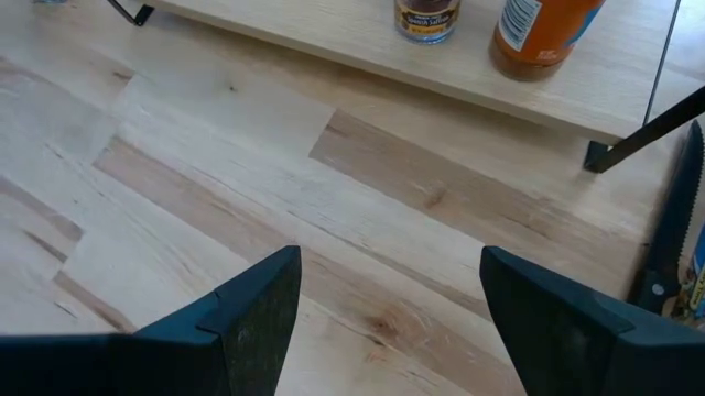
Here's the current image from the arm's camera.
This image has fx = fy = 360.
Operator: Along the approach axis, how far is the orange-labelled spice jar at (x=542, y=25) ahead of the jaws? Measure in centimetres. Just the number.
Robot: 9.6
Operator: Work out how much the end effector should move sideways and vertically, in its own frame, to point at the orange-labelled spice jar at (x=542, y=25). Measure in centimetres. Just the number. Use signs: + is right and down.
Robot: (7.9, -7.5)
